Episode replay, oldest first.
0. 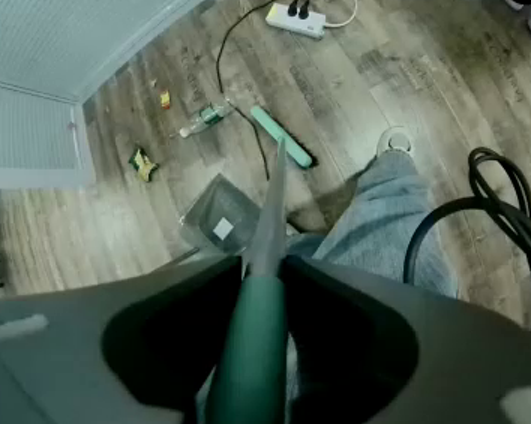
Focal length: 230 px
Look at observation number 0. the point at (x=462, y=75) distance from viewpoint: 20.2 in
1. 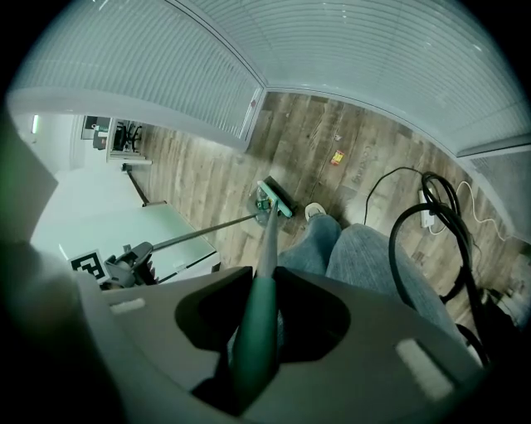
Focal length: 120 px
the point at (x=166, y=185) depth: 57.1 in
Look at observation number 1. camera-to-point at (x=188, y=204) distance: 49.3 in
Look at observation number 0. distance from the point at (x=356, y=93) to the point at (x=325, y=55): 6.6 in
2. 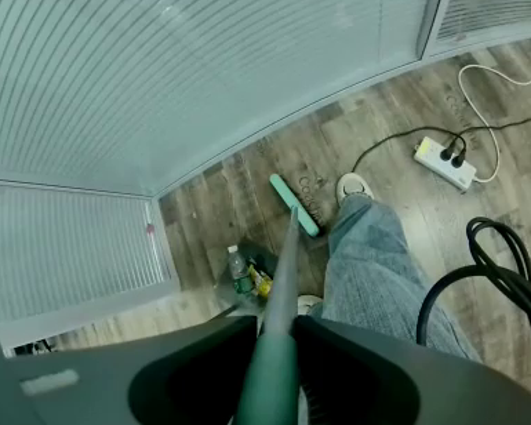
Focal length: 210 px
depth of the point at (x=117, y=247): 30.6 in
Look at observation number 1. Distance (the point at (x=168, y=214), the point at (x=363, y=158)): 72.0 in
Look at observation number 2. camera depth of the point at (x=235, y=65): 19.1 in
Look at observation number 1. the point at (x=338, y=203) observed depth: 25.3 in
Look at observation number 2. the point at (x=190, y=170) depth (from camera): 35.8 in
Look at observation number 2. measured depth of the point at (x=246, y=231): 32.5 in
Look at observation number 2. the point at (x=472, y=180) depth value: 20.3 in
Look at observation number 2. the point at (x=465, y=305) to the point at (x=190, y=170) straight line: 47.5 in
